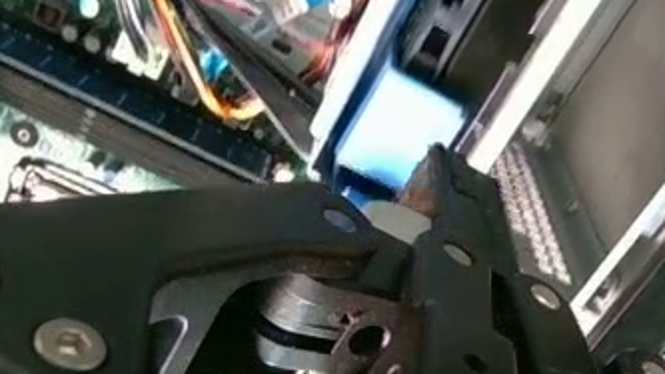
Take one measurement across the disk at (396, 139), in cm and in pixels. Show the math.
Actual span ≈ 2.7 cm
Endpoints: (373, 179), (428, 86)
Span in pixels = √((428 - 373)² + (179 - 86)²) = 108 px
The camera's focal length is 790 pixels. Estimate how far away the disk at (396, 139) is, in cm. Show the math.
Distance from the camera = focal length · actual span / span in pixels = 790 · 2.7 / 108 = 19.8 cm
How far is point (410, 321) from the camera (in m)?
0.10
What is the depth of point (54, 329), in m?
0.07
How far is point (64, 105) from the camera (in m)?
0.33
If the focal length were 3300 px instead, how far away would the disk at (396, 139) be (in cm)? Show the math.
Distance from the camera = focal length · actual span / span in pixels = 3300 · 2.7 / 108 = 82.5 cm
